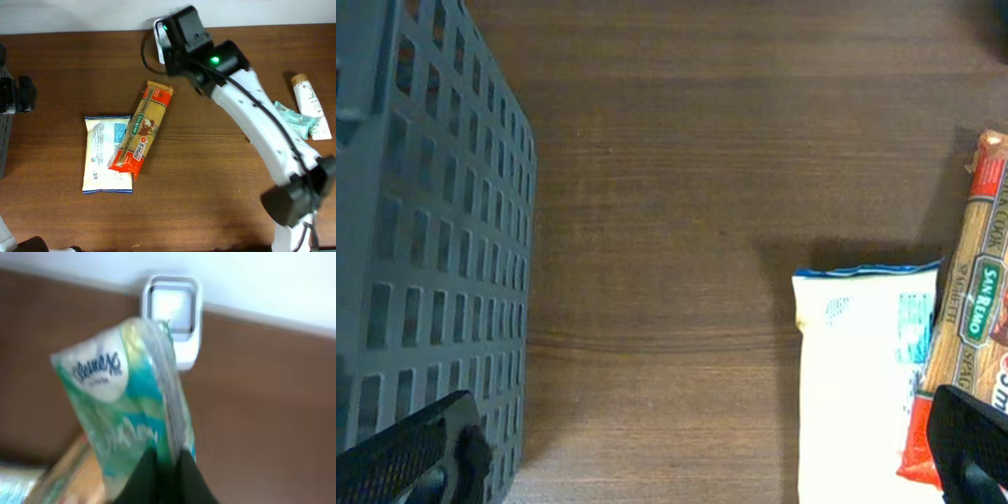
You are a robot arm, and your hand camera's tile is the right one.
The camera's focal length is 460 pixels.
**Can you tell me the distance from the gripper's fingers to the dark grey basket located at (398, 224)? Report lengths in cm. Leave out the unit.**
17.6

